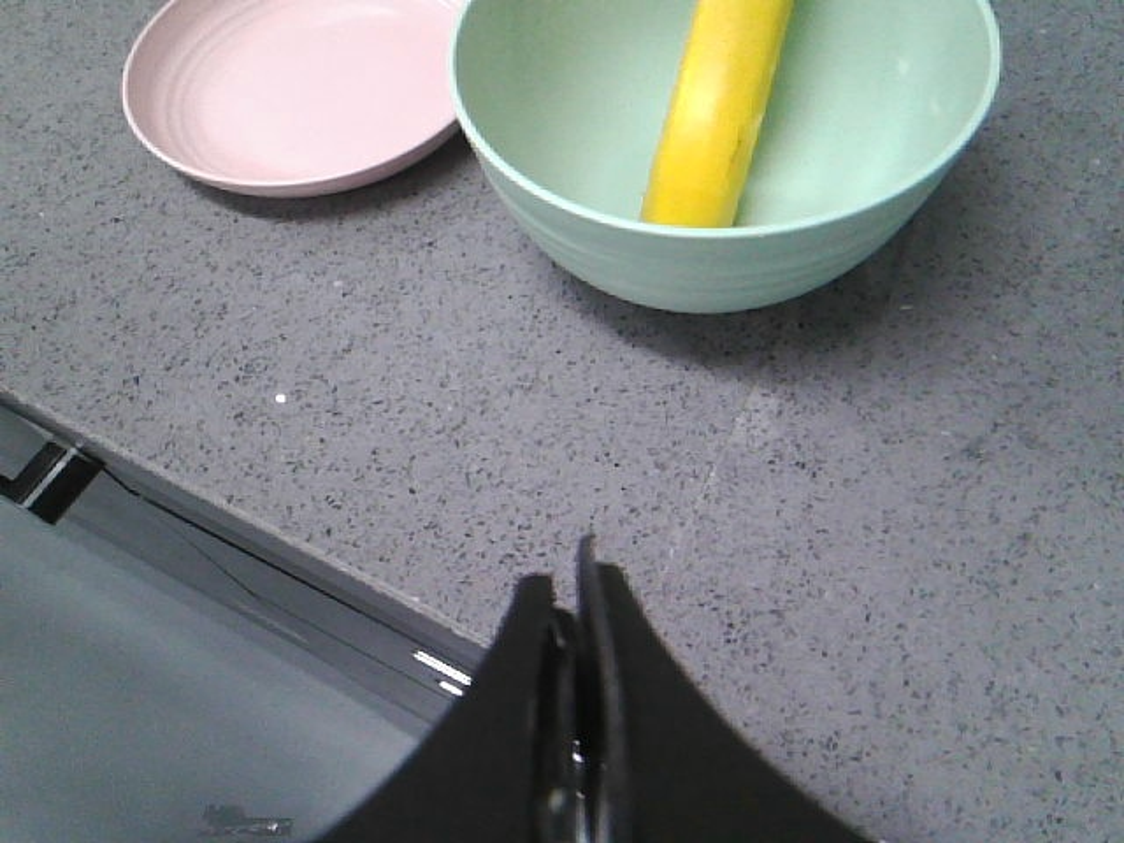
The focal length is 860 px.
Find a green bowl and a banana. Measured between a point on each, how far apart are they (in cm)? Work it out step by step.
Green bowl: pixel (884, 88), depth: about 36.9 cm
Banana: pixel (731, 53), depth: about 34.9 cm
Offset in the image plane: about 6.9 cm
Depth offset = 36.9 - 34.9 = 2.0 cm
Total distance = sqrt(offset in the image plane^2 + depth offset^2) = sqrt(6.9^2 + 2.0^2) = 7.2 cm
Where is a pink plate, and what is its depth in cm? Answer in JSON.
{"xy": [267, 97], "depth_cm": 46.5}
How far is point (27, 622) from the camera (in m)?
1.286
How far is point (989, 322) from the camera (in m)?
0.357
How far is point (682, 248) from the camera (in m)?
0.275
